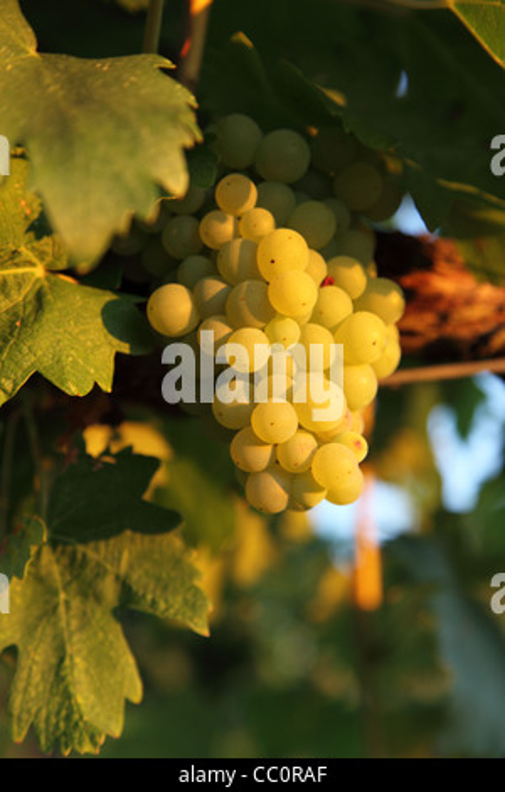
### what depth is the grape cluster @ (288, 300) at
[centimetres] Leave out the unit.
34.0

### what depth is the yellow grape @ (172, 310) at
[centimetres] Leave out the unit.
34.9

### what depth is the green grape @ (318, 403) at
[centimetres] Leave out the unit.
34.0

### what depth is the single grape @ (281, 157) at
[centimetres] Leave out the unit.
36.7

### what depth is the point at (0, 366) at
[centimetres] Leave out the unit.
33.7

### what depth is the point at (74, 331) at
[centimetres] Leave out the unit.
34.6

